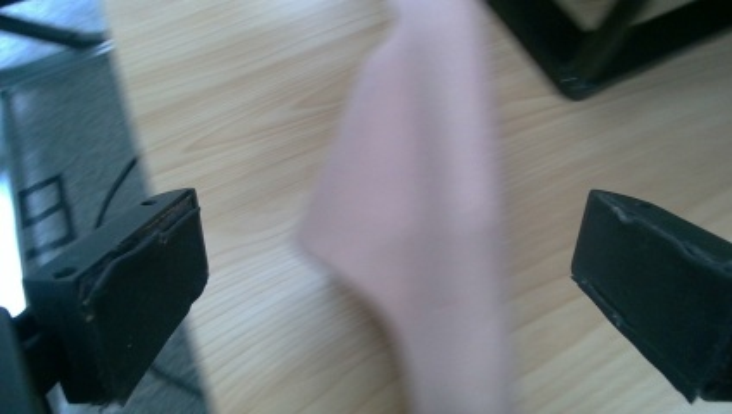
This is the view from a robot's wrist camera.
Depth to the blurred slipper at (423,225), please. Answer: 215 millimeters or so.
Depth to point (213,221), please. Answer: 220 millimeters or so.
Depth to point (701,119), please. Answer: 232 millimeters or so.
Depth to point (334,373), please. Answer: 190 millimeters or so.
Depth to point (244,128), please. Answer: 242 millimeters or so.
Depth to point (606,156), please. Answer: 226 millimeters or so.
